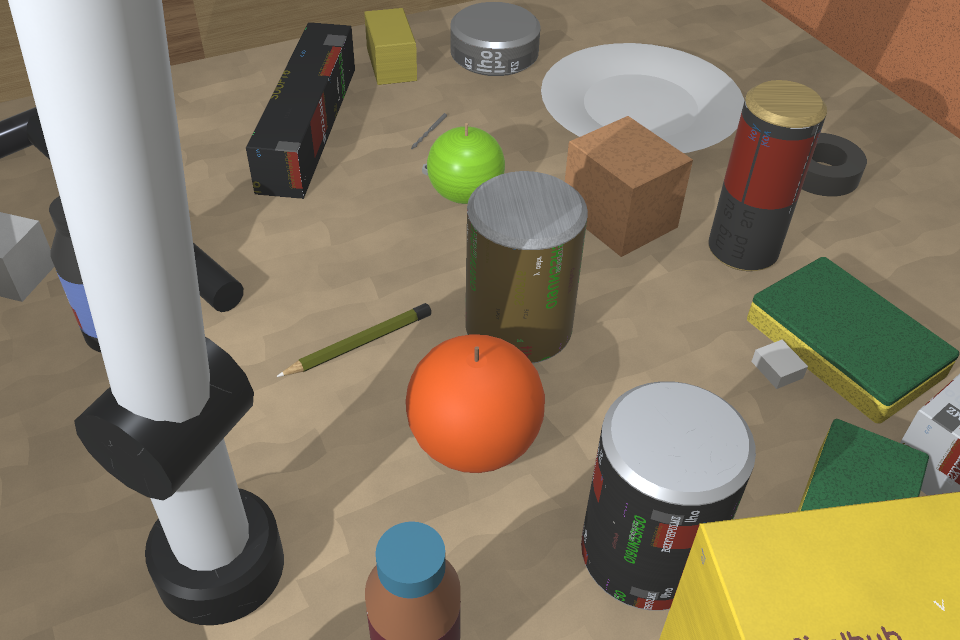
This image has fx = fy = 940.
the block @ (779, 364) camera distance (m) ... 0.616
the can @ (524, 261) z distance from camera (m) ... 0.555
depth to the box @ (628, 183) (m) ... 0.660
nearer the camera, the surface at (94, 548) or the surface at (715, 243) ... surface at (94, 548)
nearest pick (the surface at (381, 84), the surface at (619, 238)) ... surface at (619, 238)
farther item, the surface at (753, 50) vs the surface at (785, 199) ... surface at (753, 50)
